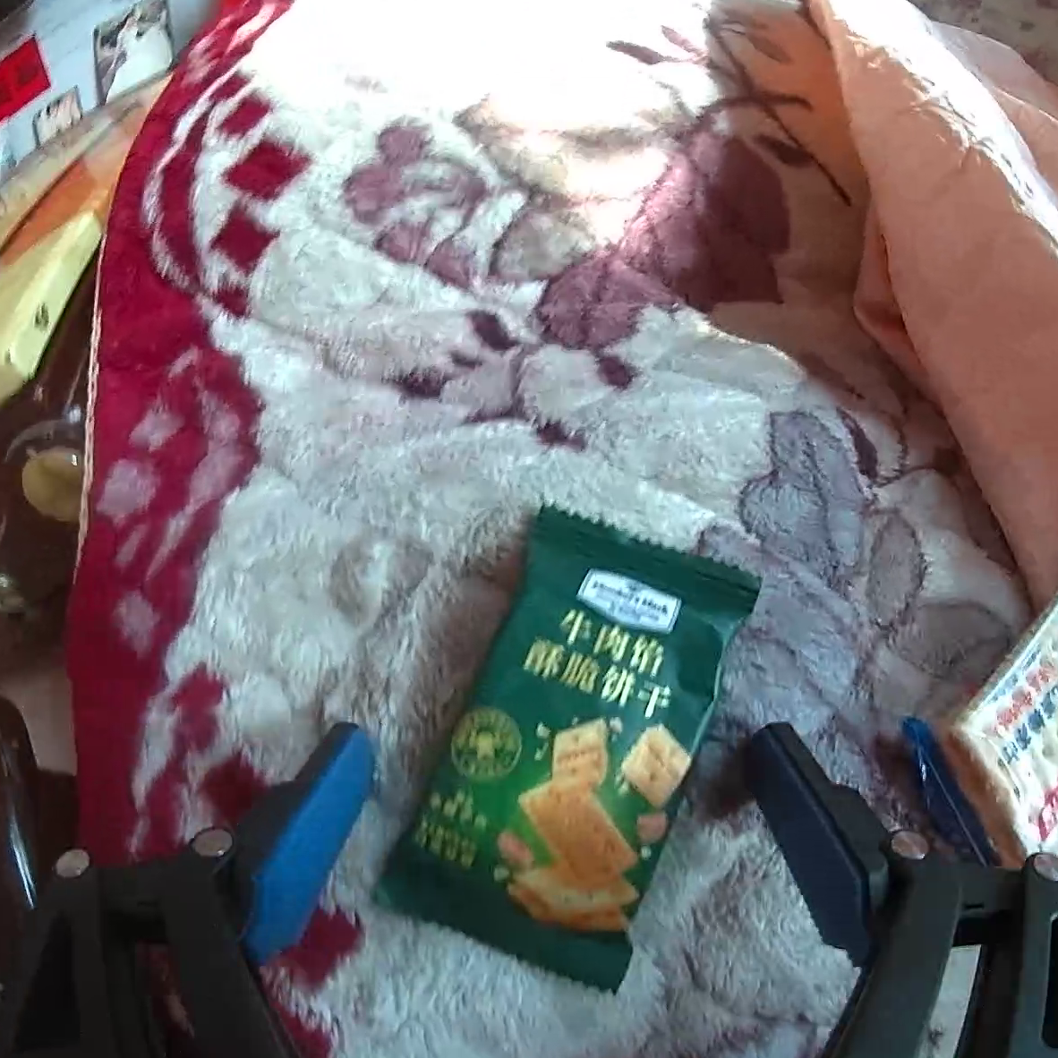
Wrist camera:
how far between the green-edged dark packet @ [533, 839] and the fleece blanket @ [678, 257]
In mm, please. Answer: 202 mm
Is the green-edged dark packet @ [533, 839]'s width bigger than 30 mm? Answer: yes
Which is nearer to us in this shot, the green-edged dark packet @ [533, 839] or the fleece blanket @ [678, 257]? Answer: the green-edged dark packet
